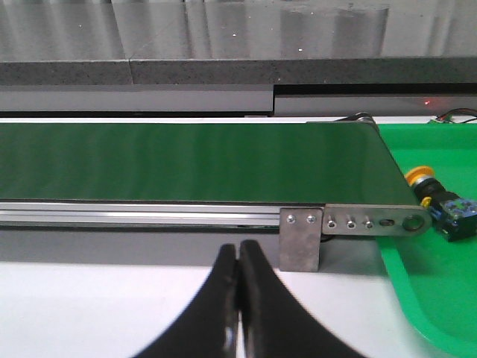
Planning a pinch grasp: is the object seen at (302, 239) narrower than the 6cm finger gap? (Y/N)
Y

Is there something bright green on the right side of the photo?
Yes, there is.

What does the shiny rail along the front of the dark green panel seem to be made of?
It looks like metal.

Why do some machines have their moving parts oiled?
Oil reduces friction, so the parts move smoothly and wear out more slowly.

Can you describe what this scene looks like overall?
A wide, dark green panel with a shiny rail along its front edge sits above a pale surface. On the right is a bright green area holding a small dark object with an orange-yellow part. A dark pointed shape rises from the bottom edge, and grey slabs or blocks run along the back.

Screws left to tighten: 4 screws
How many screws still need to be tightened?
4 screws

